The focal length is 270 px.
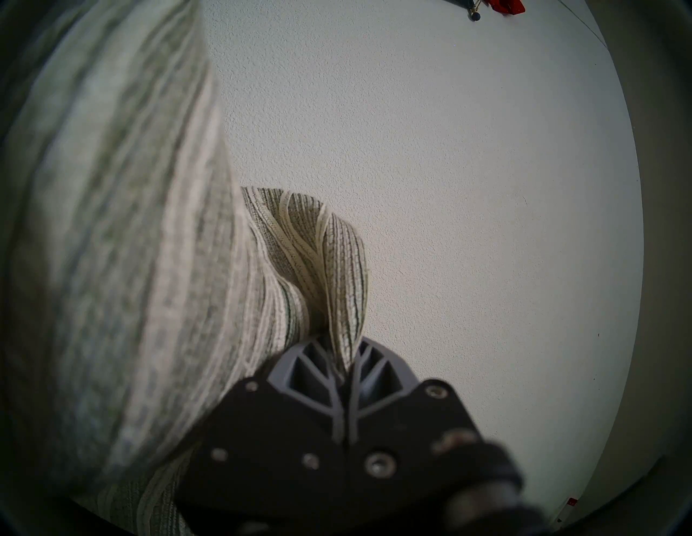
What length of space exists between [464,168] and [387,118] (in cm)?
18.1

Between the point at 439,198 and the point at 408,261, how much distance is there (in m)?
0.128

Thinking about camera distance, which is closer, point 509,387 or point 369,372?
point 369,372

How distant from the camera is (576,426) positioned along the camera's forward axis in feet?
2.679

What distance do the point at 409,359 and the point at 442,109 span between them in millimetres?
454

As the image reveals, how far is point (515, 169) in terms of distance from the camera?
0.533 m

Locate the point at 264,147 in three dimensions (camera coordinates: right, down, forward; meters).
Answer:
(-0.103, -0.154, 0.340)

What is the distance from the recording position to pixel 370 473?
0.156 ft

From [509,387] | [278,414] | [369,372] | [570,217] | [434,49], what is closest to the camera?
[278,414]

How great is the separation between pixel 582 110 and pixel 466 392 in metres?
0.948

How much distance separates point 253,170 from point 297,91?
0.133 metres

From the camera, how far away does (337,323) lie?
102mm

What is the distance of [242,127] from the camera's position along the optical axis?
0.327 meters

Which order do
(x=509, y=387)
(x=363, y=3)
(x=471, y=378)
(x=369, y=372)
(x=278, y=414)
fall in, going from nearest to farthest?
(x=278, y=414)
(x=369, y=372)
(x=363, y=3)
(x=471, y=378)
(x=509, y=387)

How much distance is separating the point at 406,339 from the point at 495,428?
40.5cm

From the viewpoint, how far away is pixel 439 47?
43.8 centimetres

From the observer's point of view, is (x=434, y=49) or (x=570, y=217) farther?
(x=570, y=217)

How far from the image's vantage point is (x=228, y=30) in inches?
11.98

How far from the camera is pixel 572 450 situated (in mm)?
856

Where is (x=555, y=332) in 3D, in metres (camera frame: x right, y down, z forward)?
(0.590, 0.195, 0.646)

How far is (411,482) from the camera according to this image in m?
0.045

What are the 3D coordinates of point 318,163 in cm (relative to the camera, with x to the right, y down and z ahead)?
(-3.3, -14.2, 36.9)

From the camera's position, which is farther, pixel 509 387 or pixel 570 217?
pixel 570 217
